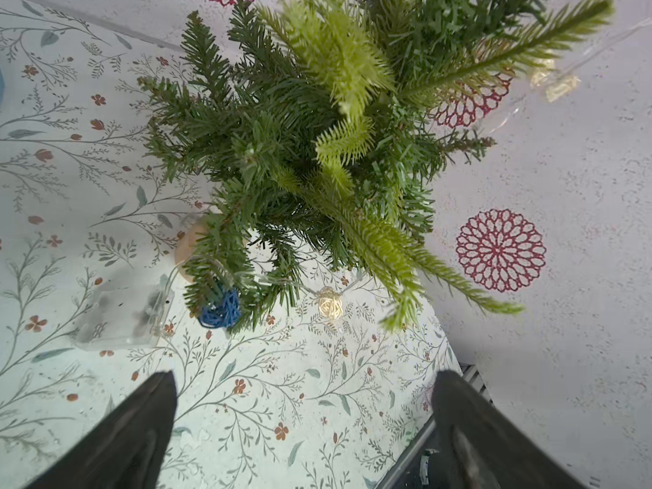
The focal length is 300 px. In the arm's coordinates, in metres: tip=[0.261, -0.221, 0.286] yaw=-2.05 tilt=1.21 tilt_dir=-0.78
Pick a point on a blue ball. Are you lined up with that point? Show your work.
Blue ball: pixel (220, 310)
Where the gripper would land if lowered vertically: (114, 430)
Error right in the picture ≈ 0.007 m
Error up in the picture ≈ 0.054 m
Picture right, in the arm's axes = (cos(yaw), sin(yaw)) = (cos(-2.05), sin(-2.05)) = (-0.461, -0.887)
Picture up, in the arm's axes = (-sin(yaw), cos(yaw)) = (0.887, -0.461)
Move = error right · picture right + error up · picture up = 0.007 · (-0.461, -0.887) + 0.054 · (0.887, -0.461) = (0.045, -0.031) m
Target = tip + move = (0.261, -0.221) + (0.045, -0.031) = (0.306, -0.252) m
Distance to move = √(0.045² + (-0.031)²) = 0.055 m
Lined up (within 0.02 m)? 0.055 ≥ 0.02, so no
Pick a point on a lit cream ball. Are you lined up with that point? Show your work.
Lit cream ball: pixel (329, 303)
Where the gripper would land if lowered vertically: (114, 430)
Error right in the picture ≈ 0.239 m
Error up in the picture ≈ 0.160 m
Picture right, in the arm's axes = (cos(yaw), sin(yaw)) = (cos(-2.05), sin(-2.05)) = (-0.461, -0.887)
Picture up, in the arm's axes = (-sin(yaw), cos(yaw)) = (0.887, -0.461)
Move = error right · picture right + error up · picture up = 0.239 · (-0.461, -0.887) + 0.160 · (0.887, -0.461) = (0.032, -0.286) m
Target = tip + move = (0.261, -0.221) + (0.032, -0.286) = (0.293, -0.507) m
Distance to move = √(0.032² + (-0.286)²) = 0.288 m
Lined up (within 0.02 m)? 0.288 ≥ 0.02, so no
